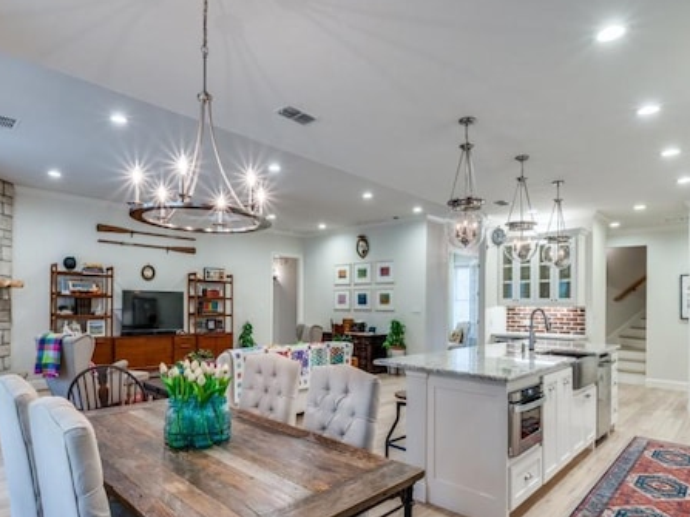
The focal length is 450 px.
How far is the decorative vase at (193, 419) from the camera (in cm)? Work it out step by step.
Opposite edges: (164, 424), (231, 424)
Physical span ≈ 28.4 cm
Span in the image = 231 − 164 = 67 px
Distance = focal length × physical span / span in the image = 450 × 28.4 / 67 = 190.7 cm
